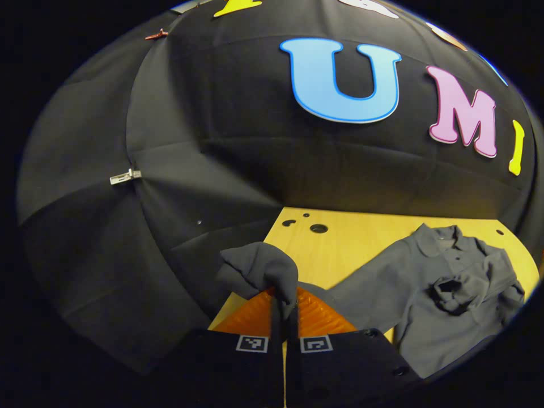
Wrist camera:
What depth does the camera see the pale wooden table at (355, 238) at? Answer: Approx. 0.454 m
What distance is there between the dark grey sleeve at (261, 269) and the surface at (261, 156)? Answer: Approx. 0.459 m
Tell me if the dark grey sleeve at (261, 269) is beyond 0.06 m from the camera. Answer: Yes
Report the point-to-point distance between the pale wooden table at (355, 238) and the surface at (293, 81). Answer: Approx. 0.503 m
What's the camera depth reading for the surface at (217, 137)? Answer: Approx. 0.511 m
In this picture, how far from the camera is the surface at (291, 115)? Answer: Approx. 0.427 m
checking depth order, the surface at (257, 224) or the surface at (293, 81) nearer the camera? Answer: The surface at (293, 81)
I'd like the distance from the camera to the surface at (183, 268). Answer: Approx. 0.530 m
